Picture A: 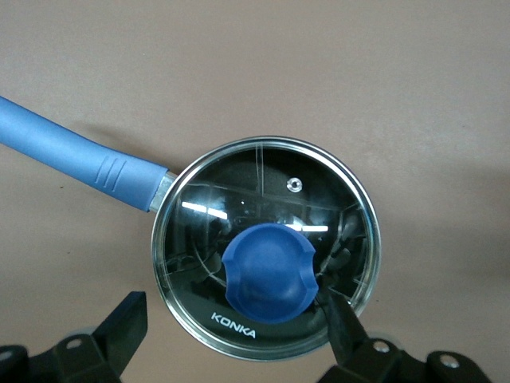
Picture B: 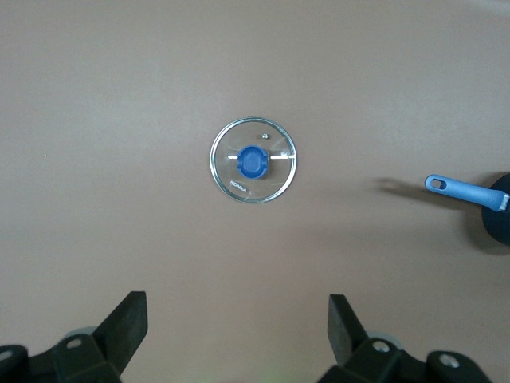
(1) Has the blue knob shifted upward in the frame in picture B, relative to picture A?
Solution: Yes
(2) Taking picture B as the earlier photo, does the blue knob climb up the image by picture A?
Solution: No
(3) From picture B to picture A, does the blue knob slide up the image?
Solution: No
